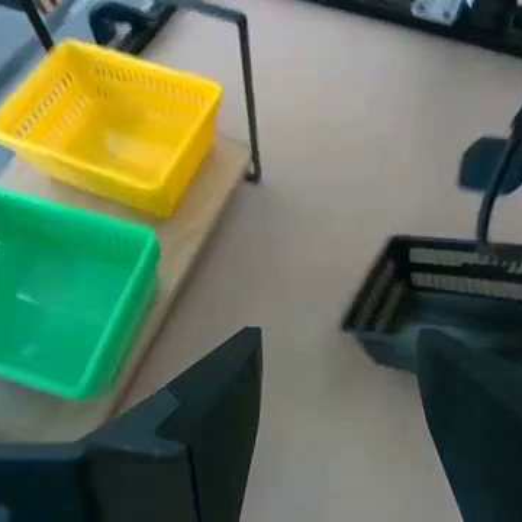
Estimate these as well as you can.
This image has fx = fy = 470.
Q1. If this photo were rotated 90 degrees counterclockwise, would the yellow basket seen at (109, 116) end up nearer the bottom or top?
A1. bottom

Q2. Which half of the picture (left or right) would you mask so that the yellow basket seen at (109, 116) disappears?
A2. left

